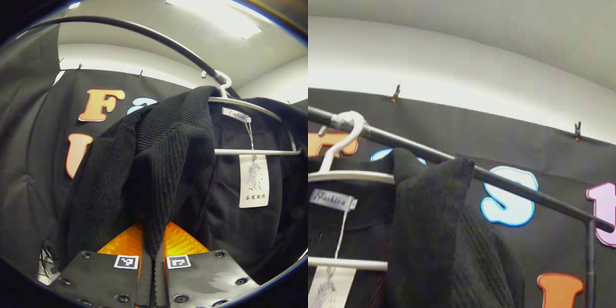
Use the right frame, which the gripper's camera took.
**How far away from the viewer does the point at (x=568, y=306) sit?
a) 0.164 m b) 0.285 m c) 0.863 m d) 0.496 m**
c)

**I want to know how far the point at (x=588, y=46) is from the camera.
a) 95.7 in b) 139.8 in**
a)

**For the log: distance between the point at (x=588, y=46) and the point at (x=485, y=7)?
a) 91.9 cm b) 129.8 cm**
a)

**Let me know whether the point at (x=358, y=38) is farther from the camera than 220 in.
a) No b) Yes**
a)

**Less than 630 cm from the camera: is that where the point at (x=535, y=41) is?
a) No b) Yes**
b)

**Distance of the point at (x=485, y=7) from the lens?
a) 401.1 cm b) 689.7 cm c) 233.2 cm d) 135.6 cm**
c)

